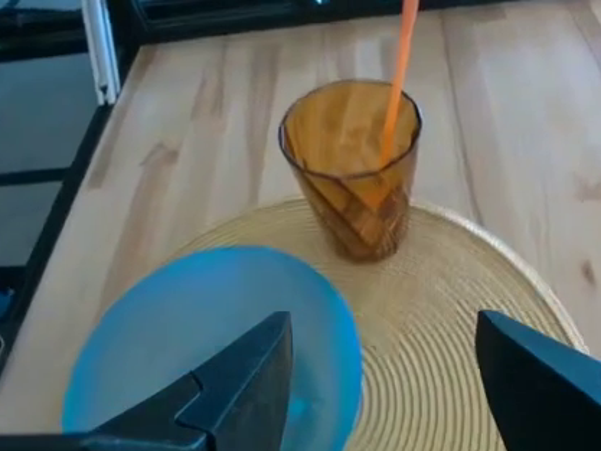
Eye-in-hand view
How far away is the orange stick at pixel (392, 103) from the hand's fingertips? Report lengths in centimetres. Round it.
23
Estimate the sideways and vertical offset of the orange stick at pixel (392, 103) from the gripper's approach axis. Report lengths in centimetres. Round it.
right: 2, up: 4
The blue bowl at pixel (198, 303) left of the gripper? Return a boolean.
true
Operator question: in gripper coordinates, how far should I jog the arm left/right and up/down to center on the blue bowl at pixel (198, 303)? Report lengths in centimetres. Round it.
left: 11, down: 9
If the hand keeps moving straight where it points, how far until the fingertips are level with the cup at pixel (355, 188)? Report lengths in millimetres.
176
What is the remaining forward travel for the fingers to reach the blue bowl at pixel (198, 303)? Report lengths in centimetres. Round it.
19
